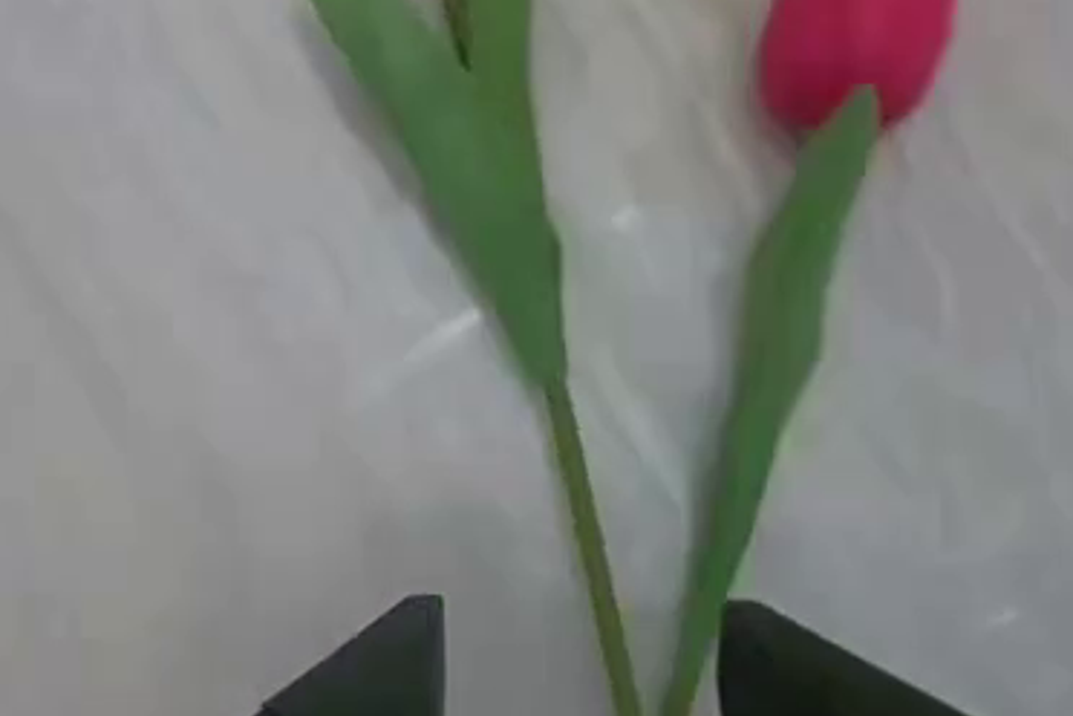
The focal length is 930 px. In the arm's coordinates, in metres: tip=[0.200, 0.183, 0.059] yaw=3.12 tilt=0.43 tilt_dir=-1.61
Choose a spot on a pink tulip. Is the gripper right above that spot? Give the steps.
Pink tulip: pixel (858, 27)
Going straight down, the gripper lands at: (553, 591)
Error right in the picture ≈ 0.052 m
Error up in the picture ≈ 0.099 m
Picture right, in the arm's axes = (cos(yaw), sin(yaw)) = (cos(3.12), sin(3.12)) = (-1.000, 0.022)
Picture up, in the arm's axes = (-sin(yaw), cos(yaw)) = (-0.022, -1.000)
Move = error right × picture right + error up × picture up = 0.052 × (-1.000, 0.022) + 0.099 × (-0.022, -1.000) = (-0.054, -0.098) m
New position = tip + move = (0.200, 0.183) + (-0.054, -0.098) = (0.146, 0.085) m
Distance to move = √((-0.054)² + (-0.098)²) = 0.112 m
Lined up (within 0.02 m)? 0.112 ≥ 0.02, so no
